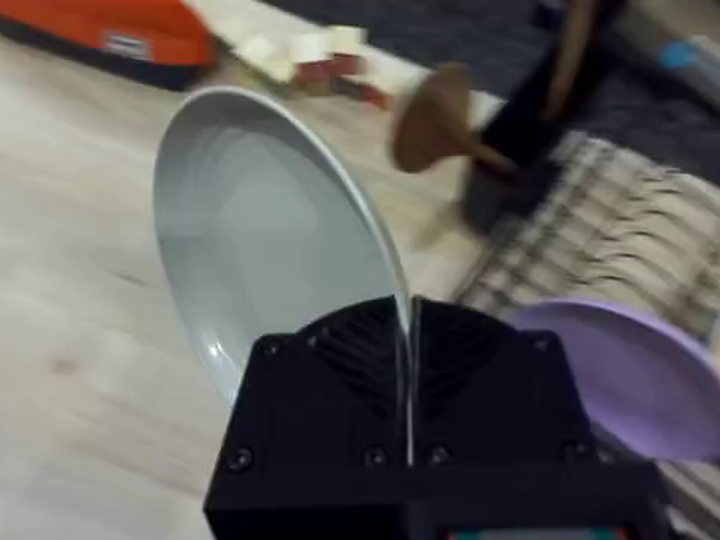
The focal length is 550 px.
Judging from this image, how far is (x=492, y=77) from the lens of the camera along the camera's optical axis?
1558 mm

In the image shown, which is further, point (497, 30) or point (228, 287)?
point (497, 30)

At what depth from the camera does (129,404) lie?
455 millimetres

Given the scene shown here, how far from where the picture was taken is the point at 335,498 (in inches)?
4.00

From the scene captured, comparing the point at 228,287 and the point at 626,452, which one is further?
the point at 626,452

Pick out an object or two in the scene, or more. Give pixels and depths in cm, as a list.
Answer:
- rack (620,239): 52.0 cm
- purple plate (641,374): 38.6 cm

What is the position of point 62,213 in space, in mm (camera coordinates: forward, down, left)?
(501, -50, 260)

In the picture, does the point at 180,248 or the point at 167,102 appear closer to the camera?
the point at 180,248

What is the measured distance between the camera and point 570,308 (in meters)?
0.368

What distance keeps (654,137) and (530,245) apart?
4.296ft

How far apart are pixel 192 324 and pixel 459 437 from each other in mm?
165

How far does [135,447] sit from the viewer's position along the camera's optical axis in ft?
1.460

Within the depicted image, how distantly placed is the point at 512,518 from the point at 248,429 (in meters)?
0.060

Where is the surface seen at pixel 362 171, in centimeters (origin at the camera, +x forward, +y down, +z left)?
(53.2, -9.5, -0.3)

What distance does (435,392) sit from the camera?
13.6cm

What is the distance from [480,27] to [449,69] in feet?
4.873

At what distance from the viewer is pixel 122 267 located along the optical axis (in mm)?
489

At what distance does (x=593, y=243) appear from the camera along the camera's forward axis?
517 millimetres
